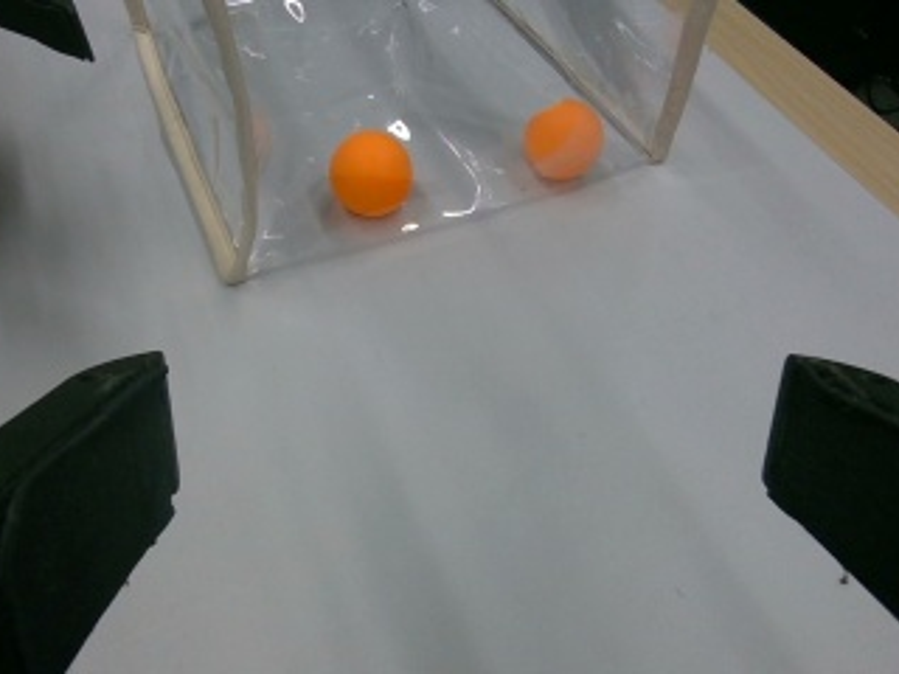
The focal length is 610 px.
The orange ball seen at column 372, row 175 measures 0.04 m across.
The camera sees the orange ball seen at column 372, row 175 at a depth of 0.29 m.
